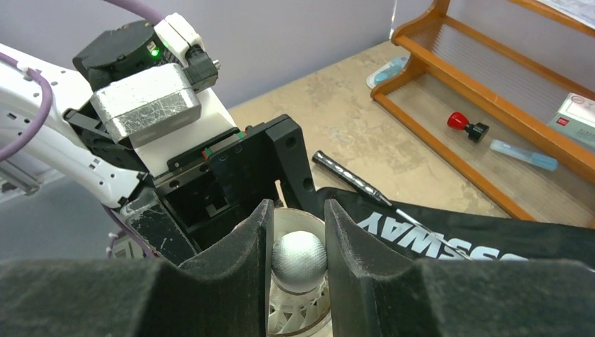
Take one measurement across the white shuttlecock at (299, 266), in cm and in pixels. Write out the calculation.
Actual span ~ 2.7 cm
Endpoints: (299, 231), (299, 294)
Span in the image = 294 - 231 = 63 px
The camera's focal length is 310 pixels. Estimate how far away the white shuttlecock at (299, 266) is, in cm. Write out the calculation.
Distance from the camera = focal length * actual span / span in the image = 310 * 2.7 / 63 = 13.3 cm
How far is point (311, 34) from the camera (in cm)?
79.8
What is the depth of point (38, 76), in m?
0.279
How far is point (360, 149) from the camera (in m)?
0.676
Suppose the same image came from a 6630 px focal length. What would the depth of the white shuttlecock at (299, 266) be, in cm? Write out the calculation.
Distance from the camera = focal length * actual span / span in the image = 6630 * 2.7 / 63 = 284.1 cm
